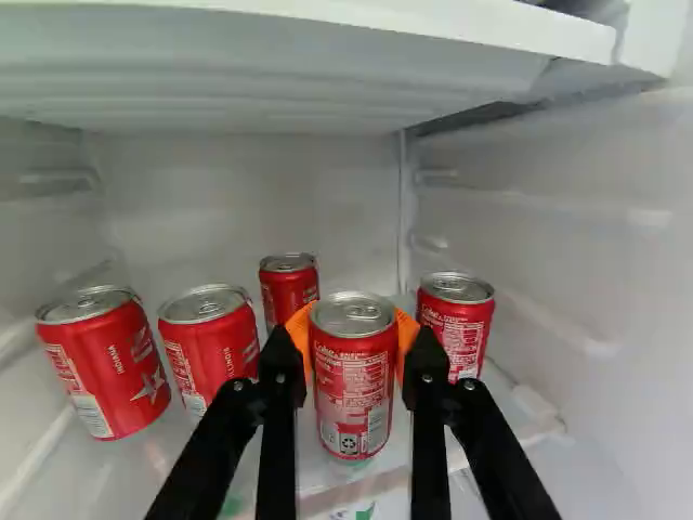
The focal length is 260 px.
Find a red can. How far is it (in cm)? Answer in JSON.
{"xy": [94, 333], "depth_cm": 15.9}
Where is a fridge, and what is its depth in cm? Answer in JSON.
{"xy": [501, 141], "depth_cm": 22.5}
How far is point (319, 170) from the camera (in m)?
0.339
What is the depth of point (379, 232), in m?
0.389
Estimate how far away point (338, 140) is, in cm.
33.3
